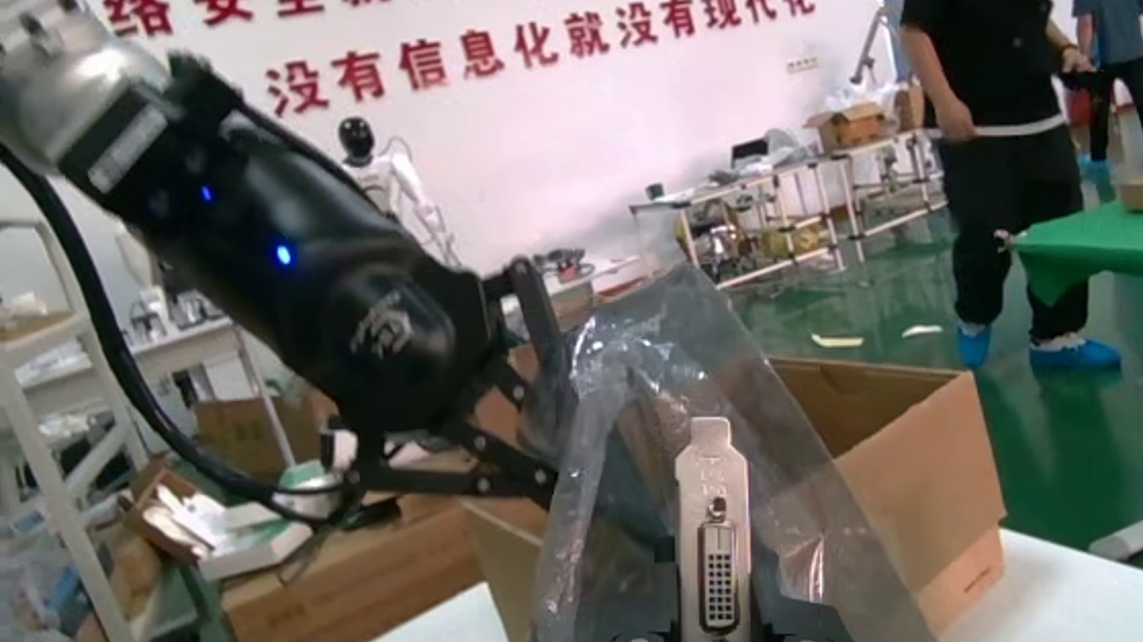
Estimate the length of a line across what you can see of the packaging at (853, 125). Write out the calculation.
Physical size ≈ 39.8 cm
Edge pixels: (821, 134), (884, 117)
Size in the image = √((884 − 821)² + (134 − 117)²) = 65 px
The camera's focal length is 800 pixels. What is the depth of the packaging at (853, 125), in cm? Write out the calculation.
Depth = focal length × physical size / size in the image = 800 × 39.8 / 65 = 489.8 cm
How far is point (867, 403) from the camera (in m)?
0.66
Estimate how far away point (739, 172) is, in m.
4.59
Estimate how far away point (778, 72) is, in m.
6.41
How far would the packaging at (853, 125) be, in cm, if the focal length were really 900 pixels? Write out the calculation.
Depth = focal length × physical size / size in the image = 900 × 39.8 / 65 = 551.1 cm
